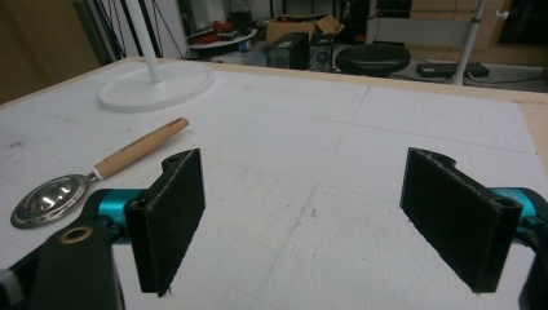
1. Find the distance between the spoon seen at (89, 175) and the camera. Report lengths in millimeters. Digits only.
318
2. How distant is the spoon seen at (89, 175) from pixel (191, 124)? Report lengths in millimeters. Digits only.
142
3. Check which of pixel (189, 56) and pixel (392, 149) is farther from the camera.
pixel (189, 56)
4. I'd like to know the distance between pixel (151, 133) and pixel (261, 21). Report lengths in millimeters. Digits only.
3425
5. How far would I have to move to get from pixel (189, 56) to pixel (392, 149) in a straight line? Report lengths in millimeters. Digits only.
2871
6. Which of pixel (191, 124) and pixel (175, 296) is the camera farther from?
pixel (191, 124)
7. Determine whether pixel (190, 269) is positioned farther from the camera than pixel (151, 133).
No.
